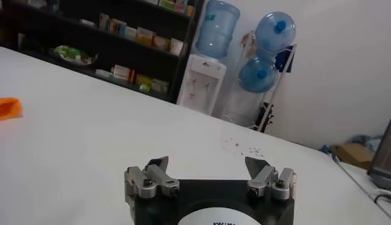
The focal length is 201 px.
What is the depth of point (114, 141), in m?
0.391
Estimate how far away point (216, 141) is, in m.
0.520
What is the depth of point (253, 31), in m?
1.478
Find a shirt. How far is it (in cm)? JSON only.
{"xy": [10, 107], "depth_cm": 35.6}
